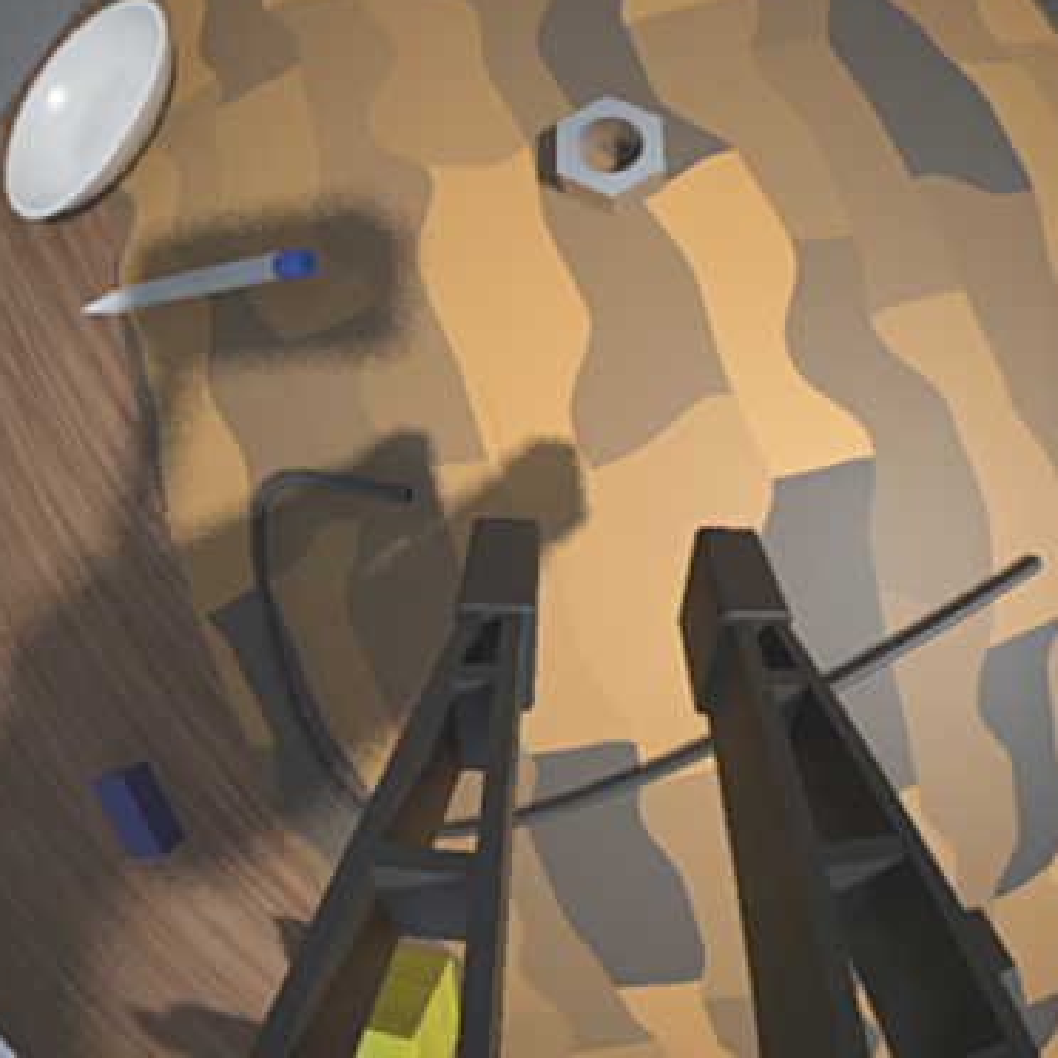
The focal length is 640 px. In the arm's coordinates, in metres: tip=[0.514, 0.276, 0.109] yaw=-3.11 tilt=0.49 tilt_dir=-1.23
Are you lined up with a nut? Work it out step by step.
Nut: pixel (610, 129)
Spot straight below the gripper: (630, 529)
Offset right in the image ≈ -0.008 m
Offset up in the image ≈ 0.103 m
Image right, in the arm's axes = (cos(yaw), sin(yaw)) = (cos(-3.11), sin(-3.11)) = (-1.000, -0.032)
Image up, in the arm's axes = (-sin(yaw), cos(yaw)) = (0.032, -1.000)
Move = offset right · image right + offset up · image up = -0.008 · (-1.000, -0.032) + 0.103 · (0.032, -1.000) = (0.011, -0.103) m
New position = tip + move = (0.514, 0.276) + (0.011, -0.103) = (0.525, 0.173) m
Length of the move = √(0.011² + (-0.103)²) = 0.104 m
Lined up (within 0.02 m)? 0.104 ≥ 0.02, so no
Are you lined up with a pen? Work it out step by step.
Pen: pixel (209, 280)
Spot straight below the gripper: (630, 529)
Offset right in the image ≈ -0.126 m
Offset up in the image ≈ 0.068 m
Image right, in the arm's axes = (cos(yaw), sin(yaw)) = (cos(-3.11), sin(-3.11)) = (-1.000, -0.032)
Image up, in the arm's axes = (-sin(yaw), cos(yaw)) = (0.032, -1.000)
Move = offset right · image right + offset up · image up = -0.126 · (-1.000, -0.032) + 0.068 · (0.032, -1.000) = (0.128, -0.064) m
New position = tip + move = (0.514, 0.276) + (0.128, -0.064) = (0.642, 0.212) m
Length of the move = √(0.128² + (-0.064)²) = 0.143 m
Lined up (within 0.02 m)? 0.143 ≥ 0.02, so no
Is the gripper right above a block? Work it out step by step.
Block: pixel (137, 811)
Spot straight below the gripper: (630, 529)
Offset right in the image ≈ -0.167 m
Offset up in the image ≈ -0.114 m
Image right, in the arm's axes = (cos(yaw), sin(yaw)) = (cos(-3.11), sin(-3.11)) = (-1.000, -0.032)
Image up, in the arm's axes = (-sin(yaw), cos(yaw)) = (0.032, -1.000)
Move = offset right · image right + offset up · image up = -0.167 · (-1.000, -0.032) + (-0.114) · (0.032, -1.000) = (0.163, 0.119) m
New position = tip + move = (0.514, 0.276) + (0.163, 0.119) = (0.677, 0.395) m
Length of the move = √(0.163² + 0.119²) = 0.202 m
Lined up (within 0.02 m)? 0.202 ≥ 0.02, so no
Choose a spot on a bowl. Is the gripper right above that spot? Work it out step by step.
Bowl: pixel (89, 109)
Spot straight below the gripper: (630, 529)
Offset right in the image ≈ -0.217 m
Offset up in the image ≈ 0.157 m
Image right, in the arm's axes = (cos(yaw), sin(yaw)) = (cos(-3.11), sin(-3.11)) = (-1.000, -0.032)
Image up, in the arm's axes = (-sin(yaw), cos(yaw)) = (0.032, -1.000)
Move = offset right · image right + offset up · image up = -0.217 · (-1.000, -0.032) + 0.157 · (0.032, -1.000) = (0.222, -0.150) m
New position = tip + move = (0.514, 0.276) + (0.222, -0.150) = (0.736, 0.126) m
Length of the move = √(0.222² + (-0.150)²) = 0.268 m
Lined up (within 0.02 m)? 0.268 ≥ 0.02, so no
